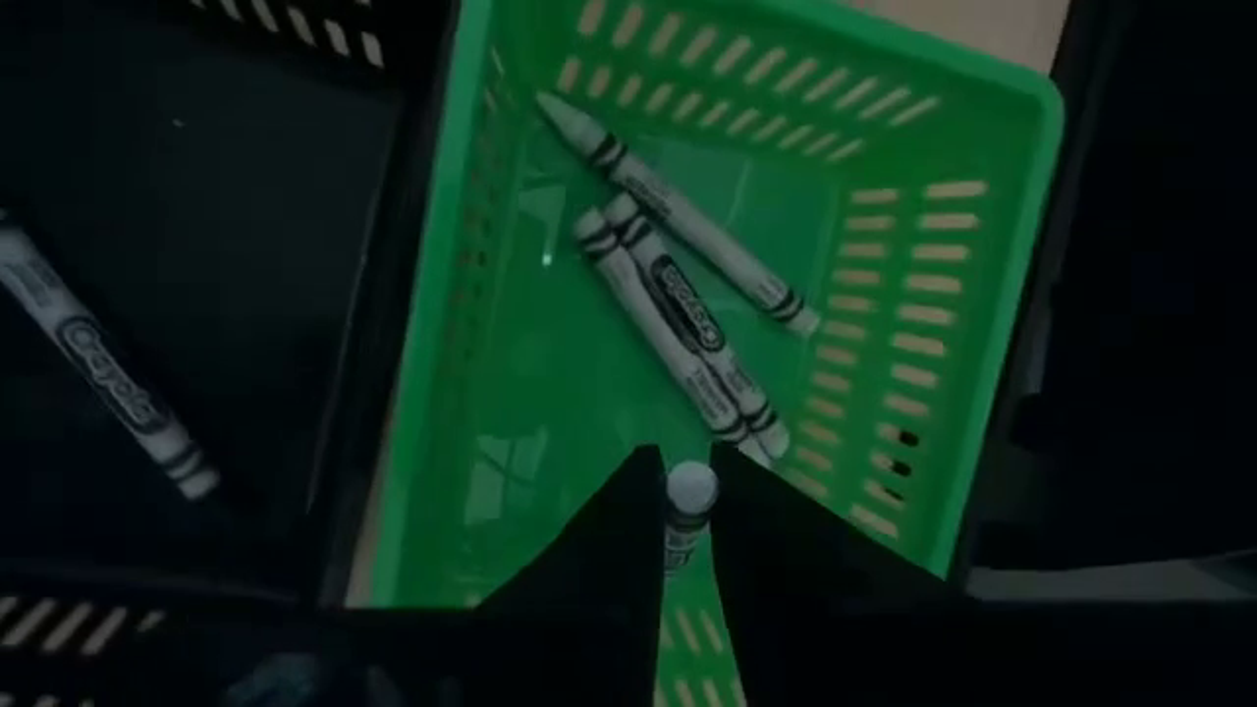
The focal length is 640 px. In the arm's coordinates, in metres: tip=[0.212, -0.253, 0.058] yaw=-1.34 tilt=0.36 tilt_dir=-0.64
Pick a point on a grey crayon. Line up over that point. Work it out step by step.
Grey crayon: pixel (686, 503)
Going straight down, the gripper lands at: (606, 403)
Offset right in the picture: about -0.007 m, ignoring height (the point only appears right of the landing spot because of the viewpoint)
Offset up in the picture: about 0.001 m
Picture right, in the arm's axes = (cos(yaw), sin(yaw)) = (cos(-1.34), sin(-1.34)) = (0.229, -0.973)
Picture up, in the arm's axes = (-sin(yaw), cos(yaw)) = (0.973, 0.229)
Move = offset right * picture right + offset up * picture up = -0.007 * (0.229, -0.973) + 0.001 * (0.973, 0.229) = (-0.001, 0.007) m
Goal = tip + move = (0.212, -0.253) + (-0.001, 0.007) = (0.211, -0.246) m
Length of the move = sqrt((-0.001)^2 + 0.007^2) = 0.007 m
Lined up already (within 0.02 m)? 0.007 < 0.02, so yes
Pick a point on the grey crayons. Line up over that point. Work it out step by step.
Grey crayons: pixel (676, 313)
Going straight down, the gripper lands at: (606, 403)
Offset right in the picture: about 0.016 m
Offset up in the picture: about 0.024 m
Picture right, in the arm's axes = (cos(yaw), sin(yaw)) = (cos(-1.34), sin(-1.34)) = (0.229, -0.973)
Picture up, in the arm's axes = (-sin(yaw), cos(yaw)) = (0.973, 0.229)
Move = offset right * picture right + offset up * picture up = 0.016 * (0.229, -0.973) + 0.024 * (0.973, 0.229) = (0.027, -0.010) m
Goal = tip + move = (0.212, -0.253) + (0.027, -0.010) = (0.239, -0.263) m
Length of the move = sqrt(0.027^2 + (-0.010)^2) = 0.029 m
Lined up already (within 0.02 m)? 0.029 >= 0.02, so no
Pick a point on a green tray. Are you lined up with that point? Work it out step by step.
Green tray: pixel (924, 295)
Going straight down, the gripper lands at: (606, 403)
Offset right in the picture: about 0.064 m
Offset up in the picture: about 0.028 m
Picture right, in the arm's axes = (cos(yaw), sin(yaw)) = (cos(-1.34), sin(-1.34)) = (0.229, -0.973)
Picture up, in the arm's axes = (-sin(yaw), cos(yaw)) = (0.973, 0.229)
Move = offset right * picture right + offset up * picture up = 0.064 * (0.229, -0.973) + 0.028 * (0.973, 0.229) = (0.042, -0.056) m
Goal = tip + move = (0.212, -0.253) + (0.042, -0.056) = (0.254, -0.309) m
Length of the move = sqrt(0.042^2 + (-0.056)^2) = 0.070 m
Lined up (within 0.02 m)? 0.070 >= 0.02, so no
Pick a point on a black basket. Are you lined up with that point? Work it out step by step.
Black basket: pixel (238, 295)
Going straight down, the gripper lands at: (606, 403)
Offset right in the picture: about -0.087 m
Offset up in the picture: about 0.030 m
Picture right, in the arm's axes = (cos(yaw), sin(yaw)) = (cos(-1.34), sin(-1.34)) = (0.229, -0.973)
Picture up, in the arm's axes = (-sin(yaw), cos(yaw)) = (0.973, 0.229)
Move = offset right * picture right + offset up * picture up = -0.087 * (0.229, -0.973) + 0.030 * (0.973, 0.229) = (0.009, 0.092) m
Goal = tip + move = (0.212, -0.253) + (0.009, 0.092) = (0.221, -0.161) m
Length of the move = sqrt(0.009^2 + 0.092^2) = 0.092 m
Lined up (within 0.02 m)? 0.092 >= 0.02, so no
